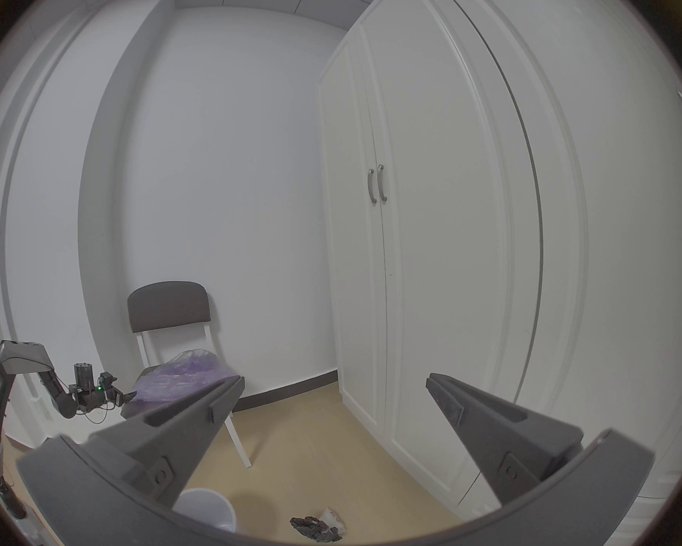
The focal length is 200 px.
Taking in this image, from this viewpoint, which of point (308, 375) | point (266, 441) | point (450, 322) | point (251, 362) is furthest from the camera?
point (308, 375)

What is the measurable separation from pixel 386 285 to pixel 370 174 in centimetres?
34.1

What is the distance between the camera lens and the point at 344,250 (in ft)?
2.598

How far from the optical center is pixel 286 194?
1016 millimetres

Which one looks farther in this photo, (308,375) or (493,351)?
(308,375)

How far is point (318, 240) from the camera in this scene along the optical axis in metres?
1.129

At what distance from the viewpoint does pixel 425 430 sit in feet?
1.558

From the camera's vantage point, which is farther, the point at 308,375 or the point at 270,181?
the point at 308,375

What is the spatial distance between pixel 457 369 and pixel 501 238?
0.301 m

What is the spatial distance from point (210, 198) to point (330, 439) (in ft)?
4.282

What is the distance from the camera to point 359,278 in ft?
2.359

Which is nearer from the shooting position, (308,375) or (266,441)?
(266,441)

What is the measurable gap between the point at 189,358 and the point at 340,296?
71.2 cm

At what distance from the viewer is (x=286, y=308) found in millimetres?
1054

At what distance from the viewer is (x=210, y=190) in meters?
0.821

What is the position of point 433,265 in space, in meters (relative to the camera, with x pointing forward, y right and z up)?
(0.439, 0.215, 0.018)

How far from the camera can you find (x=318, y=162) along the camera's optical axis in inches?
42.83

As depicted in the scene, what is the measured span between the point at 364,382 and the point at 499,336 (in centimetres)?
59.9

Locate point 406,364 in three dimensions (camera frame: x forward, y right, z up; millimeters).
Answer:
(544, 196, -269)

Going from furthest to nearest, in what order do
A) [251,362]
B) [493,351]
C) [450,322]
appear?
[251,362]
[450,322]
[493,351]

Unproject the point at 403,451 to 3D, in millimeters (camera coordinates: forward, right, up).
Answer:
(550, 239, -651)

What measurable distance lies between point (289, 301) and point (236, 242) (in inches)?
16.56

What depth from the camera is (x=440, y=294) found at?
0.428 metres
